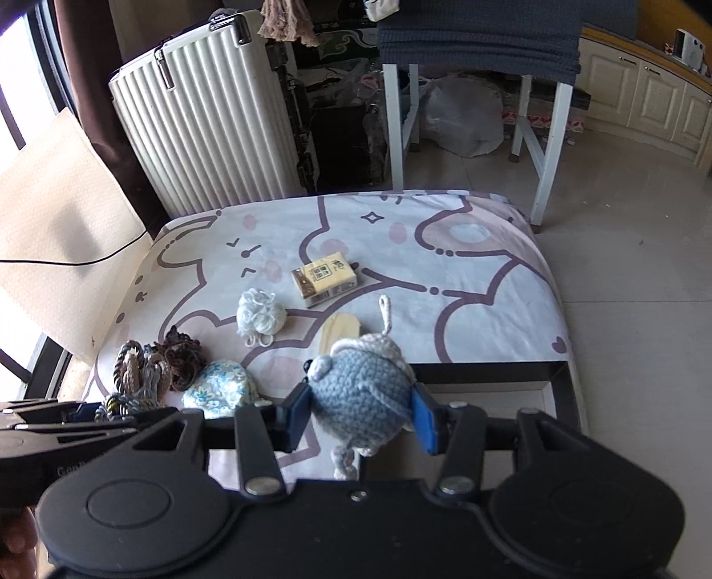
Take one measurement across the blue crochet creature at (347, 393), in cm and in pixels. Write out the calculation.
True span ~ 4.5 cm
Opposite edges: (312, 405), (413, 372)
Span in pixels = sqrt((413 - 312)**2 + (405 - 372)**2) = 106 px
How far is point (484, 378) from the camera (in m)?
0.314
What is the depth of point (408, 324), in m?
0.404
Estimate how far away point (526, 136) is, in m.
0.735
